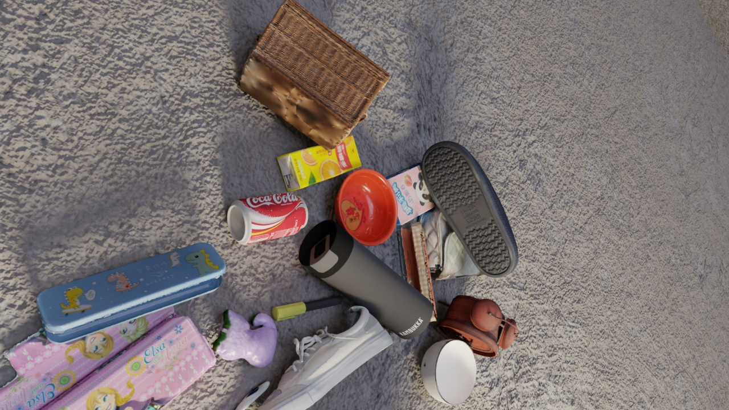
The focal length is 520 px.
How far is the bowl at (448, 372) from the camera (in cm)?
95.2
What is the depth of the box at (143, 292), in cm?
62.2
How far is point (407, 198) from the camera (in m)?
0.966
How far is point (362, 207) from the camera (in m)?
0.863
